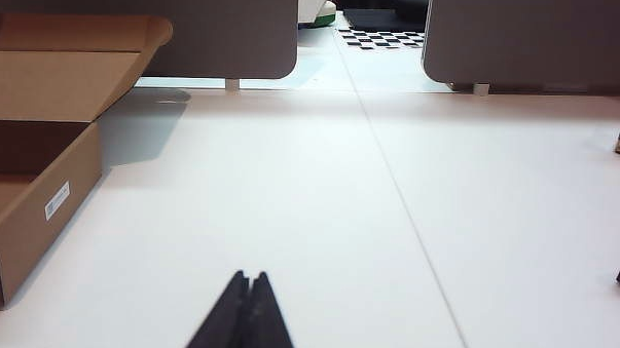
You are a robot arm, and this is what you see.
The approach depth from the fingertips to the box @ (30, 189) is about 7.9 in.
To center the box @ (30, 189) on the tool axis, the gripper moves 7.6 in left and 5.9 in down.
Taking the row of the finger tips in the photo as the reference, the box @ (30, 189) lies above it.
